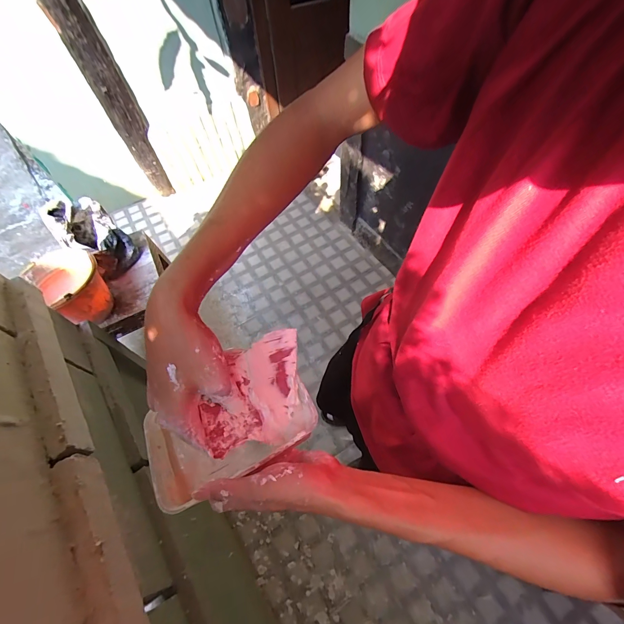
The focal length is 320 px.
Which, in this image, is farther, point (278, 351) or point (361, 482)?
point (278, 351)

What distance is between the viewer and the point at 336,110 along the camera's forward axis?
29.4 centimetres

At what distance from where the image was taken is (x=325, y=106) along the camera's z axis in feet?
0.977

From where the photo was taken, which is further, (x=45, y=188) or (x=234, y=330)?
(x=45, y=188)

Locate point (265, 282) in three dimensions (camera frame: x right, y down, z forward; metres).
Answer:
(-0.260, -0.166, 1.769)

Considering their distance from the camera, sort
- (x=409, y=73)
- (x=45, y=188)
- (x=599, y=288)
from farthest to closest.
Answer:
(x=45, y=188)
(x=409, y=73)
(x=599, y=288)

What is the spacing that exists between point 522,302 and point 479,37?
0.557 ft

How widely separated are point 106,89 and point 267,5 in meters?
0.805

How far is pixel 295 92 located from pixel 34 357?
2.231 metres

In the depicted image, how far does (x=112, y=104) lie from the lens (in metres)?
1.496

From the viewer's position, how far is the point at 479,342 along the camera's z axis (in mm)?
268

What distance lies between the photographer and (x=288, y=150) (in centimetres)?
30.8

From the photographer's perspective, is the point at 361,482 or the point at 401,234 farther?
the point at 401,234

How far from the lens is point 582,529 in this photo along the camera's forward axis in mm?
257

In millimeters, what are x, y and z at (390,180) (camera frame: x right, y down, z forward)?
(350, -587, 1425)

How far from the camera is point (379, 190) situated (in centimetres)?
154.4

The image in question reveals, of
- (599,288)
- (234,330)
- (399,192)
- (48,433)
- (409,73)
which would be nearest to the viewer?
(599,288)

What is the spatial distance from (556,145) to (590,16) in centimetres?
5.5

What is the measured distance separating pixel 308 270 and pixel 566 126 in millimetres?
1679

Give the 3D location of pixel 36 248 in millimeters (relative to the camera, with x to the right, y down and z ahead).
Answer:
(-1632, -374, 1893)

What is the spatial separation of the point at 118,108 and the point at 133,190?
46.9cm

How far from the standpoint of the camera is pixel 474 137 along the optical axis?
0.720 feet

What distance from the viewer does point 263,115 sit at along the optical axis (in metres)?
2.128
